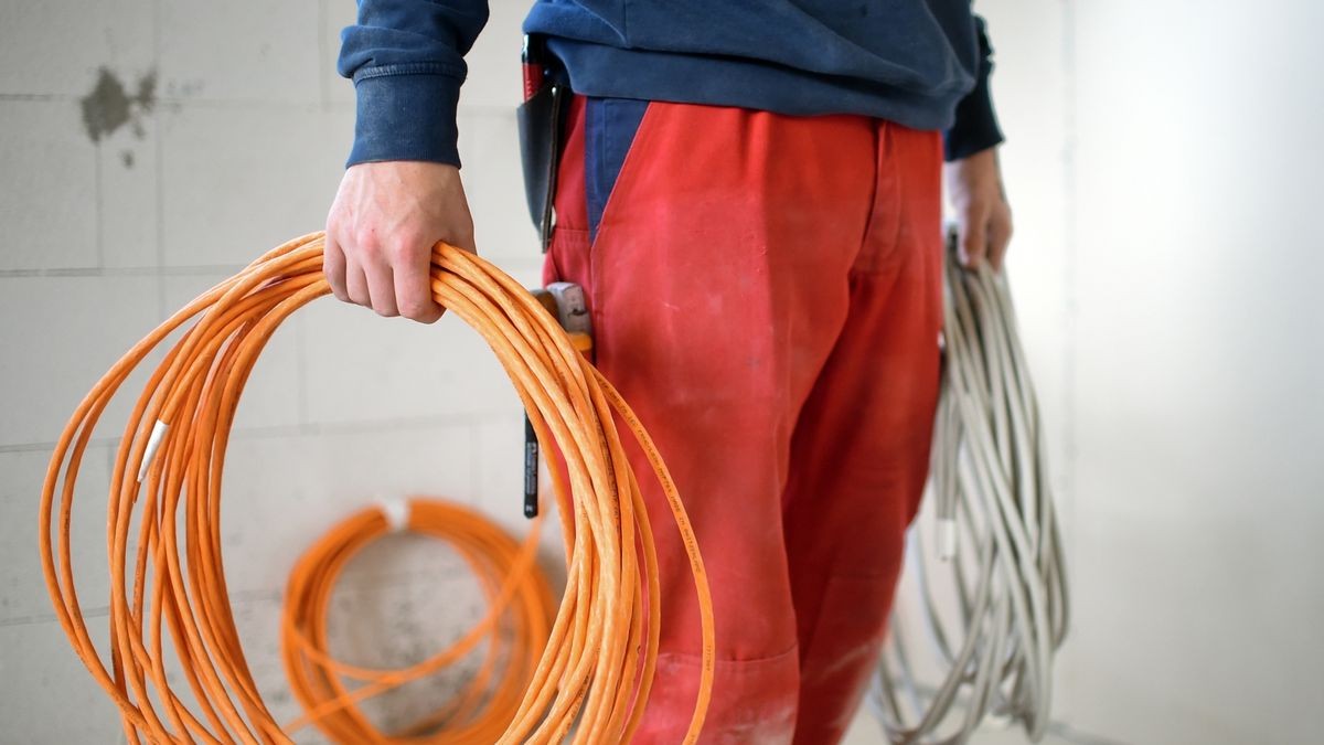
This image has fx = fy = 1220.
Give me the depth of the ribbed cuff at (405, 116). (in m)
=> around 0.80 m
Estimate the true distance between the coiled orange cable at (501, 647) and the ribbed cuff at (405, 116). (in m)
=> around 0.95 m
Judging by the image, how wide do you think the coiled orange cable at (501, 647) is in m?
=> around 0.34 m
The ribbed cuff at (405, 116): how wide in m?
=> around 0.06 m
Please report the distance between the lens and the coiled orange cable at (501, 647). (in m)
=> around 1.60 m
